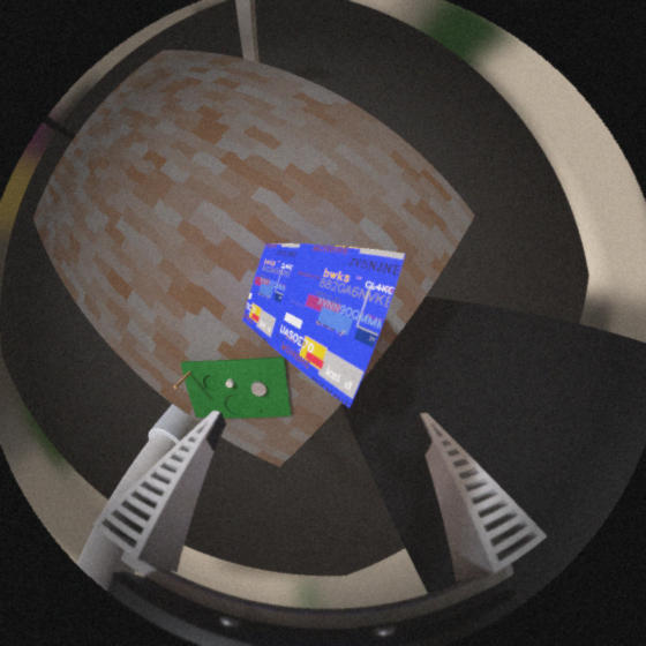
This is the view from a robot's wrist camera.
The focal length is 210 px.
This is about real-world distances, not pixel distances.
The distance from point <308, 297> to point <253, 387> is 183 millimeters.
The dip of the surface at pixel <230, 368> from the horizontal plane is 0°.
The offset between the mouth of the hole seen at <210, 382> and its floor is 4 millimeters.
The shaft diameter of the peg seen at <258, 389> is 23 millimeters.
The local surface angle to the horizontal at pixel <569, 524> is 90°.
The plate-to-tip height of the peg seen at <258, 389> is 7 millimeters.
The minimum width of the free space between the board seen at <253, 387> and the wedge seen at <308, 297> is 34 millimeters.
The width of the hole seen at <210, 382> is 27 millimeters.
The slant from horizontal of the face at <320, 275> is 56°.
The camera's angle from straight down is 13°.
